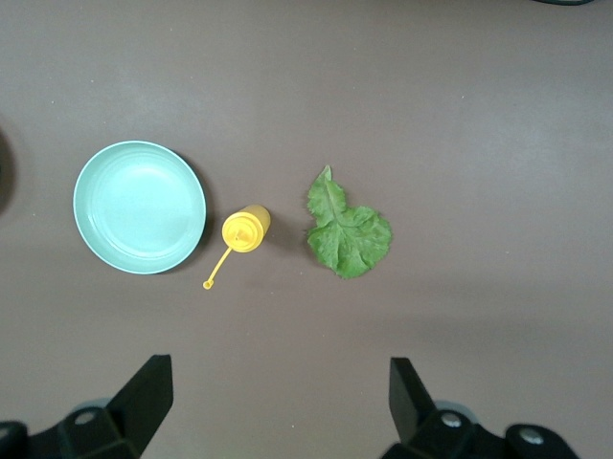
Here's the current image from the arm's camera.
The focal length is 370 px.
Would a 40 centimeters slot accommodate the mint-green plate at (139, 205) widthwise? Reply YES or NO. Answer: YES.
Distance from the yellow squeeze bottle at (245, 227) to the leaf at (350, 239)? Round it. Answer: 20 centimeters.
